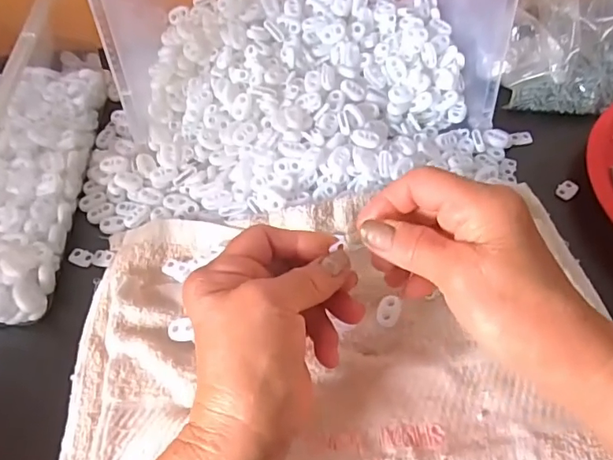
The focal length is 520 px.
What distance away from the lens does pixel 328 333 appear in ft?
0.979

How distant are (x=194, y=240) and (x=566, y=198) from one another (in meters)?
0.293

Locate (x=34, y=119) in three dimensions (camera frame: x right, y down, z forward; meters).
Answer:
(-0.233, -0.095, 0.442)

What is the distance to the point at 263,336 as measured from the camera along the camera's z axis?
239mm

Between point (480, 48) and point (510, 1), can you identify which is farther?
point (480, 48)

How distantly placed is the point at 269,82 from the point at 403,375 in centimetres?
25.5

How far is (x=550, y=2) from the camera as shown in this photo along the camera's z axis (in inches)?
17.83

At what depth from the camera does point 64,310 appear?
38.2cm

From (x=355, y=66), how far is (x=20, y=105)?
0.964ft

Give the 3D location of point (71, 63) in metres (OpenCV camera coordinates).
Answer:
(-0.229, -0.163, 0.504)

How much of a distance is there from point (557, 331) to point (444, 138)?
0.239 m

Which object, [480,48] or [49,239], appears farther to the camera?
[480,48]

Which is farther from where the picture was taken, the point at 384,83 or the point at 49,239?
the point at 384,83

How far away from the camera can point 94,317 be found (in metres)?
0.355

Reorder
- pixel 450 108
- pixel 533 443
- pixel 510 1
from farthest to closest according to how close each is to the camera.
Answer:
1. pixel 450 108
2. pixel 510 1
3. pixel 533 443

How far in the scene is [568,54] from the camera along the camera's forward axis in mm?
429

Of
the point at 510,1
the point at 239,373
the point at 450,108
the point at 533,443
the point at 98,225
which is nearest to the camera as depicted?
the point at 239,373

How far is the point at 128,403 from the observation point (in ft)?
1.043

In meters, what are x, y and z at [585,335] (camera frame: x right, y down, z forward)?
(0.123, 0.047, 0.228)

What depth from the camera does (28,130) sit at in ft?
1.415

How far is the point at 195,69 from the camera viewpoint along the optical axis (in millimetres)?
438

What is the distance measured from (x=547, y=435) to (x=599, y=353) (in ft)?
0.314

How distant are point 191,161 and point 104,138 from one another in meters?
0.100
